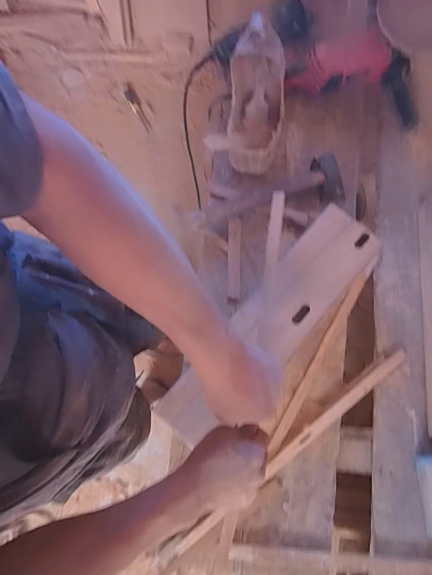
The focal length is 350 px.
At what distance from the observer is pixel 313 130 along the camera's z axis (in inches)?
32.52

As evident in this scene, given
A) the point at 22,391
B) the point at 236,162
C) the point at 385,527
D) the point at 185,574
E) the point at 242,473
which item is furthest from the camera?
the point at 185,574

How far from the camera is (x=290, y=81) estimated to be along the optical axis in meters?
0.79

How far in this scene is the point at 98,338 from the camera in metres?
0.45

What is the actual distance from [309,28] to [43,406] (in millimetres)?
924

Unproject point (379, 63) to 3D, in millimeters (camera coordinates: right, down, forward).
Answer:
(352, -463, 763)

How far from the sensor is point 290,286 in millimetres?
561

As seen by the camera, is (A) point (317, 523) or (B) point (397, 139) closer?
(A) point (317, 523)

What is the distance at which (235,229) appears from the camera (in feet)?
2.37

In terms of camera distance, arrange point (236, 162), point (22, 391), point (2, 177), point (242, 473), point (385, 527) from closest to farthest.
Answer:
point (2, 177)
point (22, 391)
point (242, 473)
point (385, 527)
point (236, 162)

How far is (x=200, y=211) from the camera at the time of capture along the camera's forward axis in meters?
0.73

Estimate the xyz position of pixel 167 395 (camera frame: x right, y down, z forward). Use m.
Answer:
(-0.071, 0.173, 0.537)

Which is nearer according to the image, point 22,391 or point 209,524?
point 22,391

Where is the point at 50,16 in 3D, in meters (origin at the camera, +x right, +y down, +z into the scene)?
(-0.842, -1.399, 2.197)

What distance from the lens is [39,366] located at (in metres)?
0.32

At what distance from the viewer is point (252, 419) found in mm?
400

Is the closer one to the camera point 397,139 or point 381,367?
point 381,367

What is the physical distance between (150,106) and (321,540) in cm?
193.8

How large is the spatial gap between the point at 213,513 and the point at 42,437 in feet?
1.23

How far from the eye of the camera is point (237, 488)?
1.244 ft

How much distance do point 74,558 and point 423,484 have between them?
531mm

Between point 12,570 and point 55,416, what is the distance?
0.476 ft

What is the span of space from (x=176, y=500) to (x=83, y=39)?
2.27 metres
